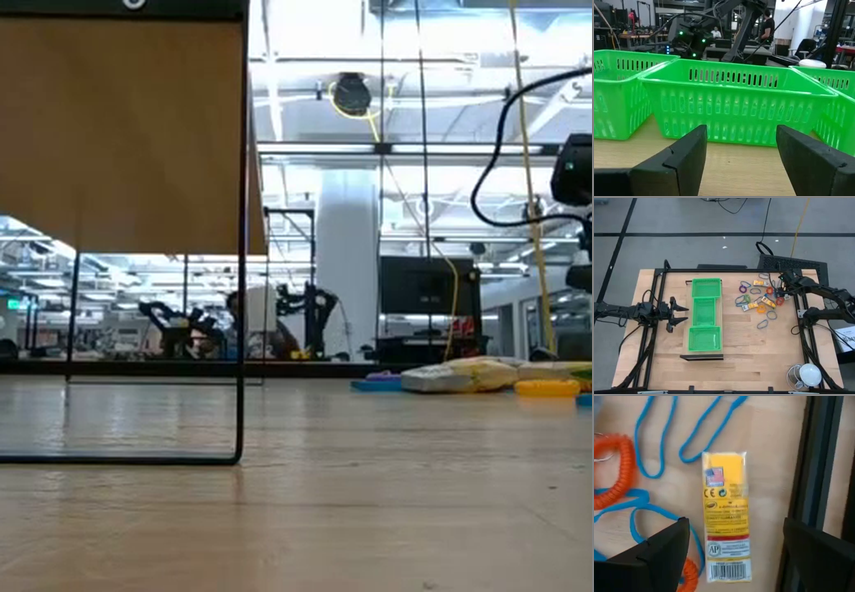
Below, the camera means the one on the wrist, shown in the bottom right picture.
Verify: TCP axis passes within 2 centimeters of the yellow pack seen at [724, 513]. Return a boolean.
True
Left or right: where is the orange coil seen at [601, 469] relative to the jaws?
Left.
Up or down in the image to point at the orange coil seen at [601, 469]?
Up.
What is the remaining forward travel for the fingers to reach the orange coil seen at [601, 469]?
3.4 centimeters.
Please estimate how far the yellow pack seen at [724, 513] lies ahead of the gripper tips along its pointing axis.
1.5 centimeters.
